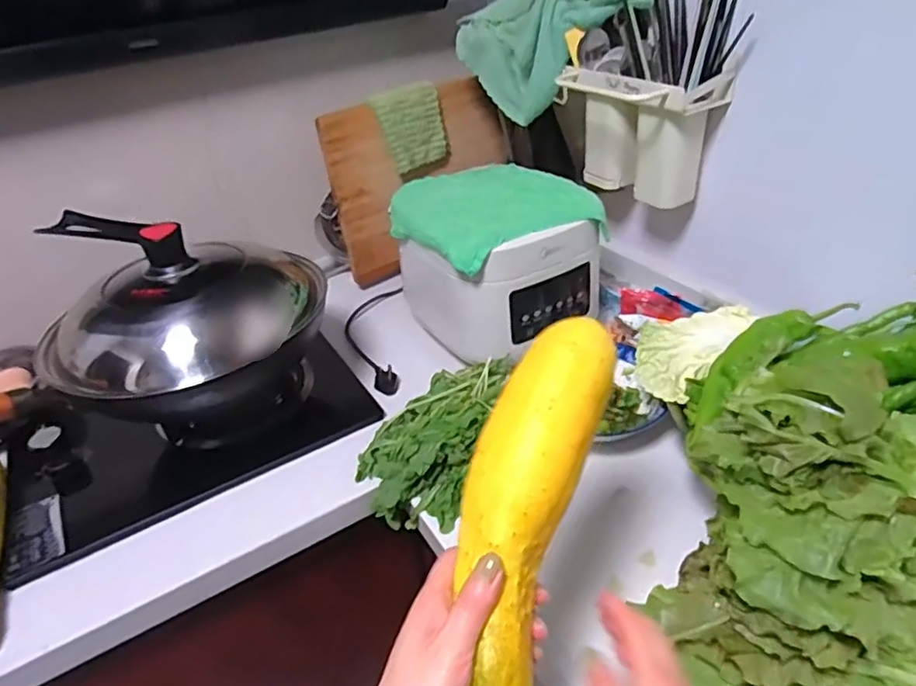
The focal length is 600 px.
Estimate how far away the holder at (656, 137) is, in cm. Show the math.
Opposite edges: (556, 102), (731, 102)
Real size: about 24.1 cm
Size in the image = 731 - 556 = 175 px
Distance = focal length * real size / size in the image = 600 * 24.1 / 175 = 82.6 cm
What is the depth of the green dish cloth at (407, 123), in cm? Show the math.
Opposite edges: (398, 88), (429, 166)
Real size: about 13.6 cm
Size in the image = sqrt((429 - 398)^2 + (166 - 88)^2) = 84 px
Distance = focal length * real size / size in the image = 600 * 13.6 / 84 = 97.1 cm
